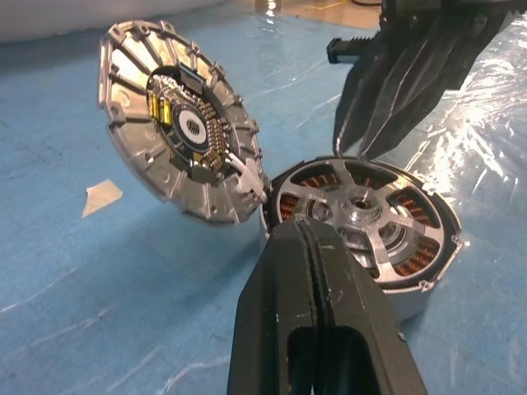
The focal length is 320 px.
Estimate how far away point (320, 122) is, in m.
0.302
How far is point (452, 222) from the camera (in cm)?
15.0
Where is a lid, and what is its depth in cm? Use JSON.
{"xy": [182, 129], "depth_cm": 13.2}
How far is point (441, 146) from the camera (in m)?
0.267
